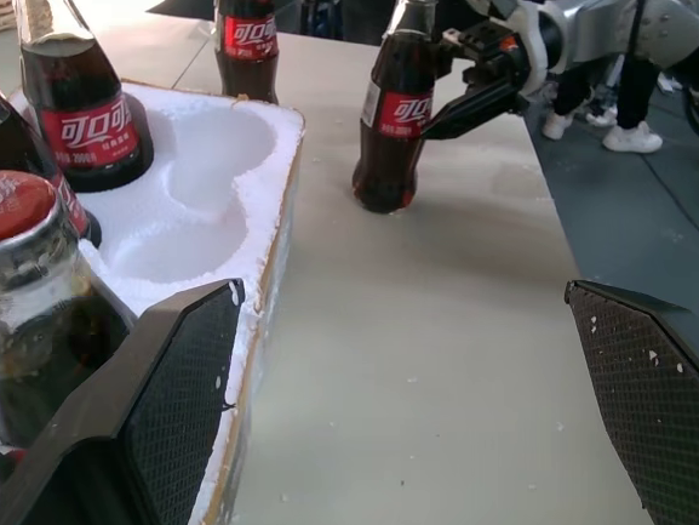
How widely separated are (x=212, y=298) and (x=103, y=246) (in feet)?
0.606

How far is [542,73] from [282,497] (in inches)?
12.55

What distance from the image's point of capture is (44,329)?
0.119m

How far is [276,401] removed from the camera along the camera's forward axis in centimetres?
27.1

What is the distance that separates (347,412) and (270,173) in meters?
0.140

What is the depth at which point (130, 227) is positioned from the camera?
0.252 m

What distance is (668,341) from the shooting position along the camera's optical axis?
0.226 feet

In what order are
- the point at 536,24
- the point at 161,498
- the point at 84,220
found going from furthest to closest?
the point at 536,24
the point at 84,220
the point at 161,498

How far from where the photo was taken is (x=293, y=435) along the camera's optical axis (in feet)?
0.850

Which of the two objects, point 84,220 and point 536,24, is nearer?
point 84,220

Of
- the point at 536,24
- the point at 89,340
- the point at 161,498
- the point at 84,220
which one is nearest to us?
the point at 161,498

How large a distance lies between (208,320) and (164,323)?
1.1 cm

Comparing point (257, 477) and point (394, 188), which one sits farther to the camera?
point (394, 188)

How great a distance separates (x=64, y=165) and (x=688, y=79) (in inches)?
17.05

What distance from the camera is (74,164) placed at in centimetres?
26.0

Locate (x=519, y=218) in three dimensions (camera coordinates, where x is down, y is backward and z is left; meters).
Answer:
(-0.038, -0.414, -0.148)

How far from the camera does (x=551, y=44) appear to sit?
13.24 inches

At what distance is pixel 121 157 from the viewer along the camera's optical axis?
27.0 centimetres

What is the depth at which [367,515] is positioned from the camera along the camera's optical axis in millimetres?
236

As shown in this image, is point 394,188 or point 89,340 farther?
point 394,188

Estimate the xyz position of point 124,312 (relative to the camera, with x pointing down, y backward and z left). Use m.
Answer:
(0.015, -0.145, 0.068)

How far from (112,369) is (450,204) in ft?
1.235

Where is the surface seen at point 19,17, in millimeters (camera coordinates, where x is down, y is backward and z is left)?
(-118, -231, 159)
